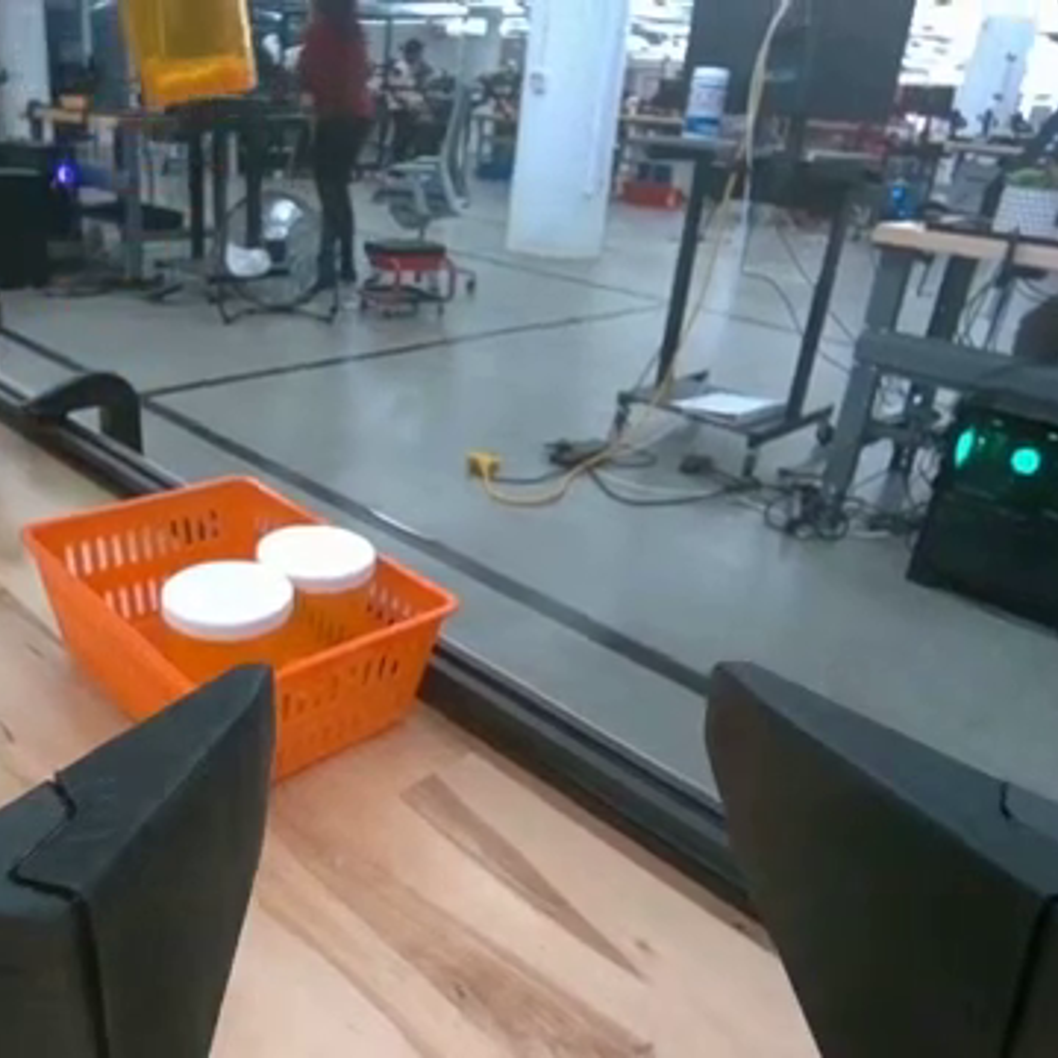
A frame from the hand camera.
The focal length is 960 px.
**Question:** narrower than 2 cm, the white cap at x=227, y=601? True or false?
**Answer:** false

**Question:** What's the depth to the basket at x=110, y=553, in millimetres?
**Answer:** about 417 mm

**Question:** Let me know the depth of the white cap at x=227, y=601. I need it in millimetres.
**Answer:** about 328 mm

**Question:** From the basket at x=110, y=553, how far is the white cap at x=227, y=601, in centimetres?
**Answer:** about 11.2 cm

